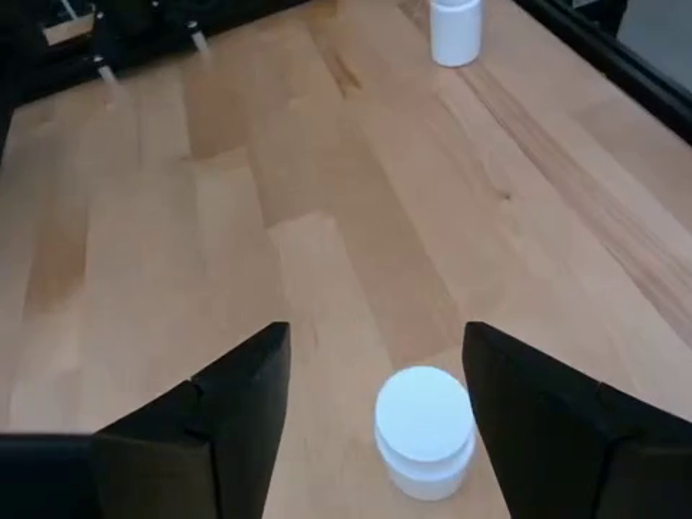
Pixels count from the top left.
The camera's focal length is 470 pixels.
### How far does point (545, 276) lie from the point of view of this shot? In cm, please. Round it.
28

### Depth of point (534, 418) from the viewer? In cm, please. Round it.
8

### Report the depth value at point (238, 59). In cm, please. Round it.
48

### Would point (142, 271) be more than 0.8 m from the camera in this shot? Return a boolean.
False

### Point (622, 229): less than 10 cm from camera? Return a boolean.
False

